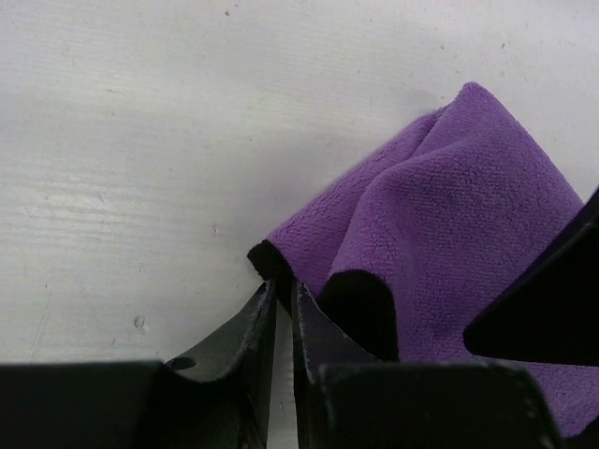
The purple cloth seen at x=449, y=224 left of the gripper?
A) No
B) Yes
A)
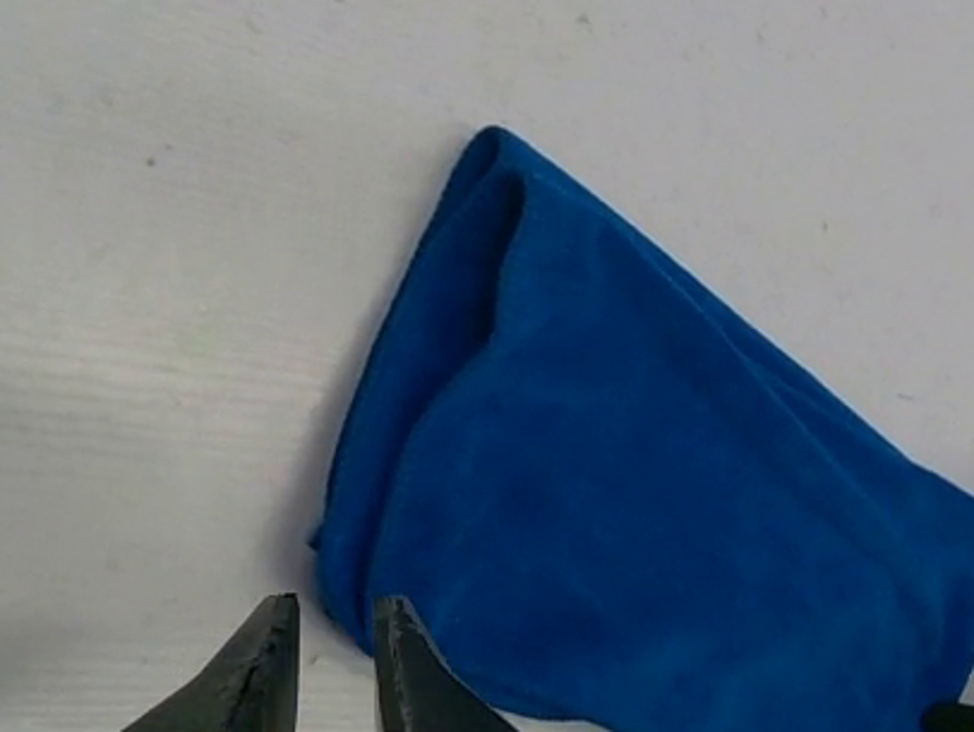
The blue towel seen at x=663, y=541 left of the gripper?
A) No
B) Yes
A)
